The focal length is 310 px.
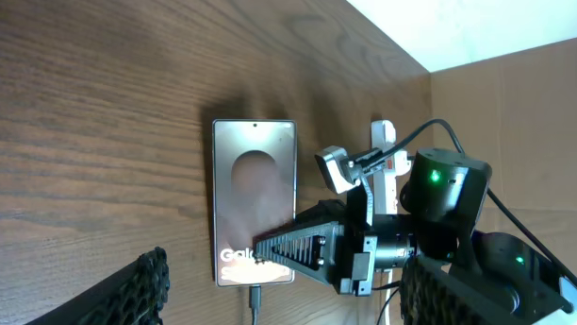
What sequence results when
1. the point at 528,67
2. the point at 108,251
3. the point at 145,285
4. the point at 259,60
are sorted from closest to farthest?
the point at 145,285
the point at 108,251
the point at 259,60
the point at 528,67

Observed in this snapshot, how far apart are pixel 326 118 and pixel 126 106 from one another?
296 mm

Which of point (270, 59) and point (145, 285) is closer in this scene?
point (145, 285)

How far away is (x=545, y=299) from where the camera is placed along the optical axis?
0.832 feet

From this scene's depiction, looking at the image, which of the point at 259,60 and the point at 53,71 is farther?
the point at 259,60

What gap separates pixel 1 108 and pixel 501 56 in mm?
1017

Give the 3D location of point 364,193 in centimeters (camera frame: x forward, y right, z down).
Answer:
(28.8, 7.1, 2.9)

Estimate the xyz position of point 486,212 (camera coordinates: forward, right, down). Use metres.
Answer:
(0.839, 0.542, 0.136)

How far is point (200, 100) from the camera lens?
0.300 metres

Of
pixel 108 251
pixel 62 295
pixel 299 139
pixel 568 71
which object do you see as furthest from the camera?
pixel 568 71

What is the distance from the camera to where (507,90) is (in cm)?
81.3

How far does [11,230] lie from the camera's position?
18.8cm

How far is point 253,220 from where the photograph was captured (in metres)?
0.297

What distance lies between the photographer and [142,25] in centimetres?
25.9

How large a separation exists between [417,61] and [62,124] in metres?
0.854

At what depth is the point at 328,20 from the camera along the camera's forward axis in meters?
0.493

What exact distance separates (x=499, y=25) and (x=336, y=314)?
0.689 metres

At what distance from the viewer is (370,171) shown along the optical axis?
29.2 cm

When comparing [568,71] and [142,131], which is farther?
[568,71]

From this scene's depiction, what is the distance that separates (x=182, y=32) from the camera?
28.8 centimetres

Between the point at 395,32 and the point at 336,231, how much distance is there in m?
0.562

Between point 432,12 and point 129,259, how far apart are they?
0.671m

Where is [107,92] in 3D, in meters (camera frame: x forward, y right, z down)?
(0.234, -0.140, -0.054)
